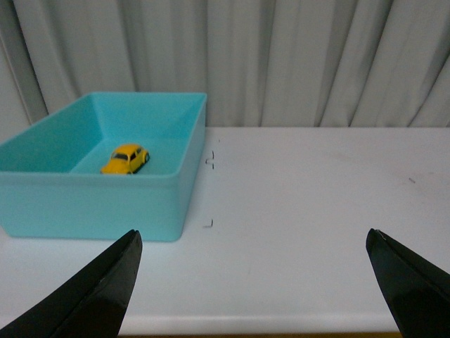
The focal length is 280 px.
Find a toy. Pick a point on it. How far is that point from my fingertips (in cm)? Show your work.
Where the fingertips would meet: at (249, 232), depth ≈ 10.2 cm
Toy: at (129, 158), depth ≈ 46.9 cm
Ahead = object depth - fingertip depth = 46.9 - 10.2 = 36.7 cm
Right of the fingertips ≈ -16.9 cm
Down from the fingertips ≈ -4.6 cm
Distance = √(ahead² + right² + down²) = √(36.7² + (-16.9)² + (-4.6)²) = 40.7 cm
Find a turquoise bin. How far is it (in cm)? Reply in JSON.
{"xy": [105, 120], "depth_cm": 59.4}
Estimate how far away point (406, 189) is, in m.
0.48
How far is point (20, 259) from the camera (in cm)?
34.7
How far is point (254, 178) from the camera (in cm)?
49.9
